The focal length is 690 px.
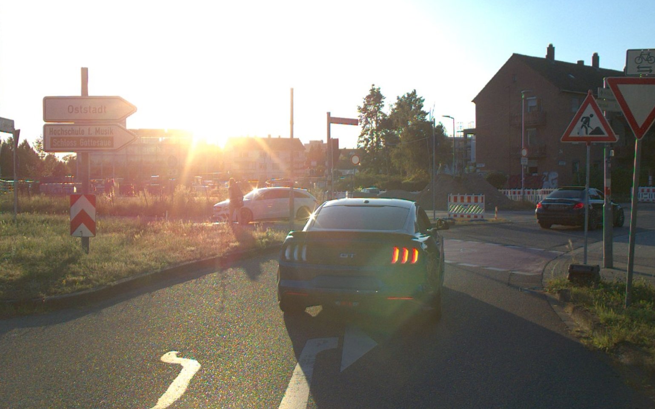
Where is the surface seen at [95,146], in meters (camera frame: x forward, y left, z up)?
(12.53, 4.28, 1.02)

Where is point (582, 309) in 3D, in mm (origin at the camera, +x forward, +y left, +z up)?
(8667, -3154, -1238)

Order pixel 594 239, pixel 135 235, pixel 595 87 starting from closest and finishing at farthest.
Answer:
pixel 135 235 → pixel 594 239 → pixel 595 87

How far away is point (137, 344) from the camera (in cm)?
707

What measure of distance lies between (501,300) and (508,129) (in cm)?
5834

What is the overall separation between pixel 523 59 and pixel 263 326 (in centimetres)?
6264

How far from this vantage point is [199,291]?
10618 millimetres

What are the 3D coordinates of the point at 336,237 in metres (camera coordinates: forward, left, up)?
(7.50, -0.09, -0.35)

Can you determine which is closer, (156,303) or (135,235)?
(156,303)

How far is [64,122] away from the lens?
12.5 metres

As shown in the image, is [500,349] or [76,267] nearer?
[500,349]

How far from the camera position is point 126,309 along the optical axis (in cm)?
892

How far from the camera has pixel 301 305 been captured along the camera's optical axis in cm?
726

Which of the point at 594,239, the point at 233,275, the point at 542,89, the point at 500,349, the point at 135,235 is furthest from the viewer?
the point at 542,89

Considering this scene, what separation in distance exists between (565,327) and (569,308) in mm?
708

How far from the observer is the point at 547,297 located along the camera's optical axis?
10.4 metres

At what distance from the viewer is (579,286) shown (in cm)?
1050

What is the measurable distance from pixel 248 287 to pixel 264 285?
33 centimetres

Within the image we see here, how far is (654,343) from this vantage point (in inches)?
269

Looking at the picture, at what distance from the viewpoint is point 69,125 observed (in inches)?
495

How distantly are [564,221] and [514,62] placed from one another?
45.2 m

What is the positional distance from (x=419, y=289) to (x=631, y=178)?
59290 mm

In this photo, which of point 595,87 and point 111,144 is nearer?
point 111,144
